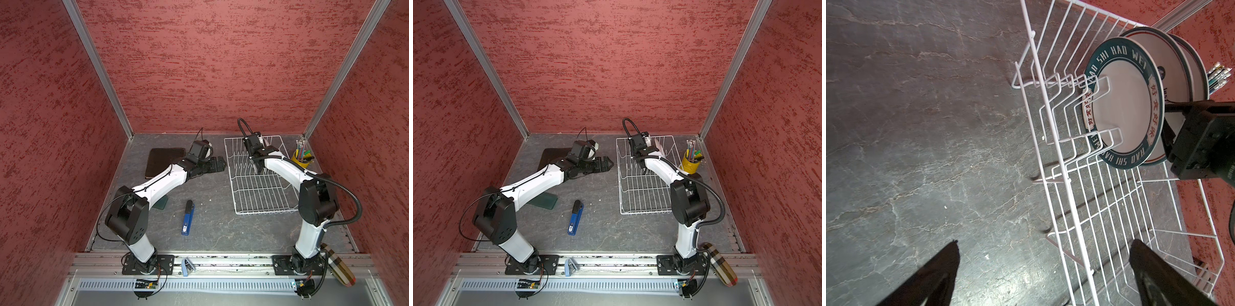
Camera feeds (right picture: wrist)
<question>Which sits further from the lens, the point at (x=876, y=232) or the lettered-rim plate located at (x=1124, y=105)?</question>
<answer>I think the lettered-rim plate located at (x=1124, y=105).</answer>
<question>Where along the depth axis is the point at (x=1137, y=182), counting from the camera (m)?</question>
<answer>Around 0.394 m.</answer>
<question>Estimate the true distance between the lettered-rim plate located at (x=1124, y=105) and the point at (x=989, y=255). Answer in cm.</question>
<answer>27.1 cm or so.</answer>
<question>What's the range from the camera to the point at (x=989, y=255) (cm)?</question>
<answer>The point at (x=989, y=255) sits about 23.1 cm away.</answer>
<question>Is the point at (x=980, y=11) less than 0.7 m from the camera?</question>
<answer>yes</answer>
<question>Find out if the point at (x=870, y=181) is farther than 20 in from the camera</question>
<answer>no</answer>
